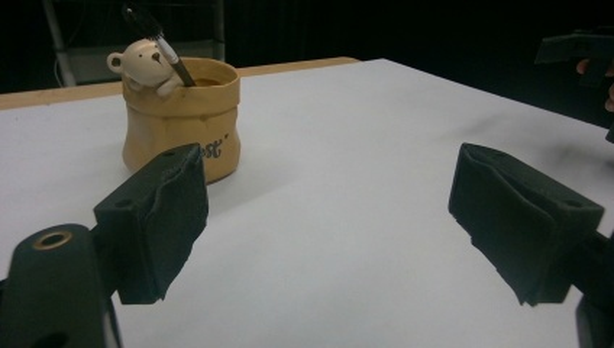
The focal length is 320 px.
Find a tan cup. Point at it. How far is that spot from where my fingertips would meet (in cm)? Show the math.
Where the fingertips would meet: at (334, 179), depth ≈ 11.2 cm
Tan cup: at (188, 118), depth ≈ 20.1 cm
Ahead = object depth − fingertip depth = 20.1 − 11.2 = 8.9 cm
Right of the fingertips ≈ -8.5 cm
Down from the fingertips ≈ -3.8 cm
Straight-line distance = √(ahead² + right² + down²) = √(8.9² + (-8.5)² + (-3.8)²) = 12.9 cm
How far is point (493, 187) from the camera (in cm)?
8.1
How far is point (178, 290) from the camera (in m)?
0.161
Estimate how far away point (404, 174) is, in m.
0.290
